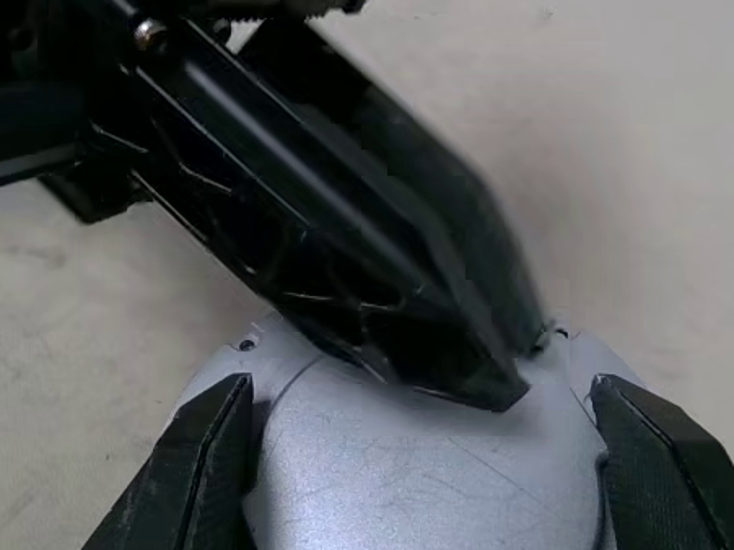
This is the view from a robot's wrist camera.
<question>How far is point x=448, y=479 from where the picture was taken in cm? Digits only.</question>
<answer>9.3</answer>
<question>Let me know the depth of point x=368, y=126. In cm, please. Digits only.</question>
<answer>11.7</answer>
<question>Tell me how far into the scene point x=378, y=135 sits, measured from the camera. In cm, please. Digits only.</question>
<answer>11.5</answer>
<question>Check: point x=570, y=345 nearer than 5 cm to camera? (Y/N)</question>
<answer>N</answer>
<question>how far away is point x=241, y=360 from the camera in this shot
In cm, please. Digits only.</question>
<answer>11.2</answer>
